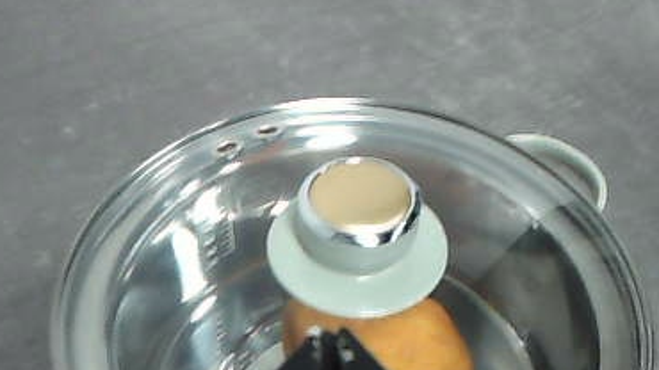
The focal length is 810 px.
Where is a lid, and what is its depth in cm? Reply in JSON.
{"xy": [171, 294], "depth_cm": 38.4}
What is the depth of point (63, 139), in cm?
60.5
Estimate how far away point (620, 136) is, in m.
0.605
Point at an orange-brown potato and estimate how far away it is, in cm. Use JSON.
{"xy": [417, 344], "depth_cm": 35.6}
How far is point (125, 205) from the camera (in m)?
0.370
